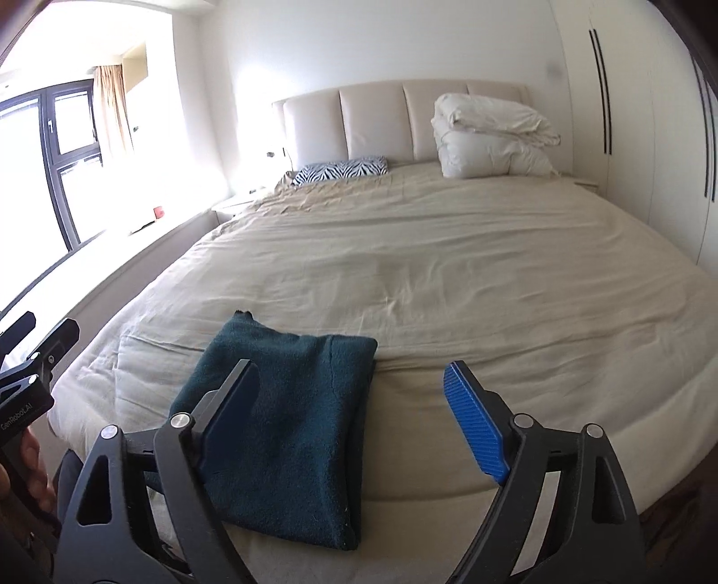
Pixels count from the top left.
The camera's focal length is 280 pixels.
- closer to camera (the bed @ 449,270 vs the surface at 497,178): The bed @ 449,270.
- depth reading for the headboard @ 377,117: 1634 millimeters.
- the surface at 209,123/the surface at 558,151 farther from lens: The surface at 209,123.
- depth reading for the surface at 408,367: 363 millimeters.
